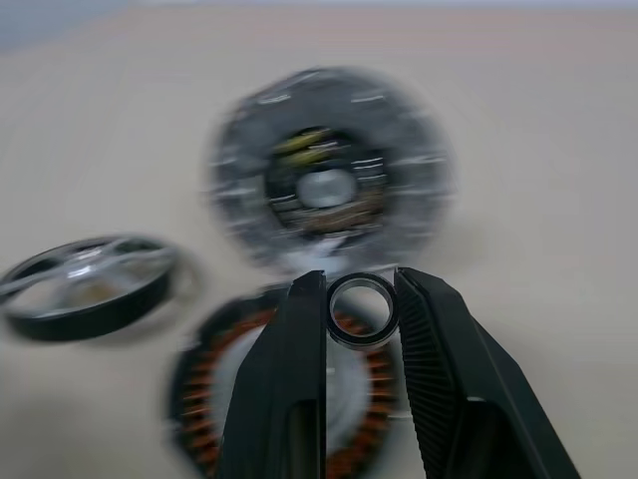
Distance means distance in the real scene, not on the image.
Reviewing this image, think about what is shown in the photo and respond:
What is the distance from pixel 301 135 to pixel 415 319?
9.2cm

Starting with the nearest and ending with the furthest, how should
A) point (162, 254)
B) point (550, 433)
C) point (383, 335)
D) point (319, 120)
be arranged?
point (550, 433) < point (383, 335) < point (319, 120) < point (162, 254)

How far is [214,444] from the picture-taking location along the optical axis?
0.452 feet

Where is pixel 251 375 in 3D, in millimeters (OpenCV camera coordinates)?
(-10, 22, 64)

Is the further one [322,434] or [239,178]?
[239,178]

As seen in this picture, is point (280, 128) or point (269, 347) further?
point (280, 128)

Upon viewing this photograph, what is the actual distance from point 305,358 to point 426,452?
0.03 meters

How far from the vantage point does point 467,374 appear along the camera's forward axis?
0.06 meters

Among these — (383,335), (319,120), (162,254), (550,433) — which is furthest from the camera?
(162,254)

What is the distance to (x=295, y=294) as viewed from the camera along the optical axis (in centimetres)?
8.3

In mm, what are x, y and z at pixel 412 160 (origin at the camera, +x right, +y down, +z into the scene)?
(39, -30, 152)

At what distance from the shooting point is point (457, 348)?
6.5 cm

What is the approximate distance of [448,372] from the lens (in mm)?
62

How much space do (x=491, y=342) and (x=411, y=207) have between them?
94mm

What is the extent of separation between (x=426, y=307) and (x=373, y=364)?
85 mm

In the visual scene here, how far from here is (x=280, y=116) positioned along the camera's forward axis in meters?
0.14

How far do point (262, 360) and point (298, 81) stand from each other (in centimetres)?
10.8

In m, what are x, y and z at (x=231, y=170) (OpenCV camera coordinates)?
(-0.031, -0.027, 0.154)

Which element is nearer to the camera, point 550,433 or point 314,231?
point 550,433

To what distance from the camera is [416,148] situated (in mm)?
152

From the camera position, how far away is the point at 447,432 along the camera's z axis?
0.207 ft

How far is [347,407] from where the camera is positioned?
142 mm
